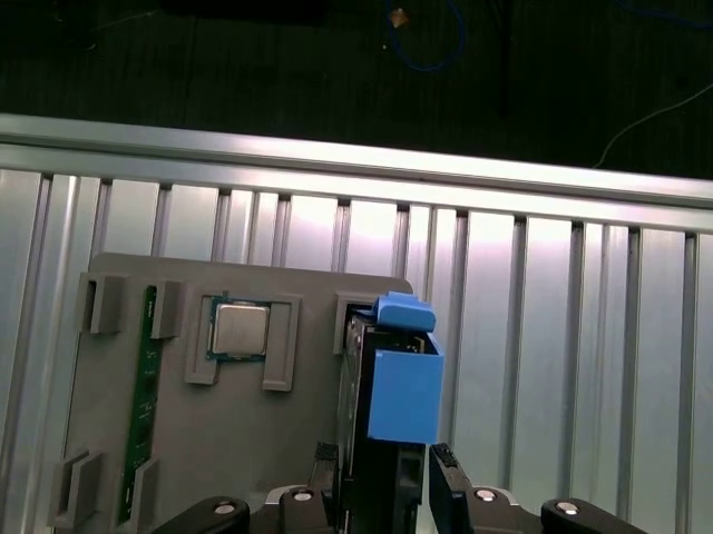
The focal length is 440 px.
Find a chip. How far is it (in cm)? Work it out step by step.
Position in the image: (240, 329)
Edges: (235, 361), (241, 300)
Span in the image = √((241 - 235)² + (361 - 300)²) = 61 px
Physical span ≈ 3.7 cm
Depth = focal length × physical span / span in the image = 440 × 3.7 / 61 = 26.7 cm
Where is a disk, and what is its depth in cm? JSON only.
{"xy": [403, 402], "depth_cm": 12.7}
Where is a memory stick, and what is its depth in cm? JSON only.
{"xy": [143, 379], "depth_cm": 25.2}
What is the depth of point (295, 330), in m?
0.269
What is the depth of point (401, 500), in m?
0.131
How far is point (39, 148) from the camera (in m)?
0.288
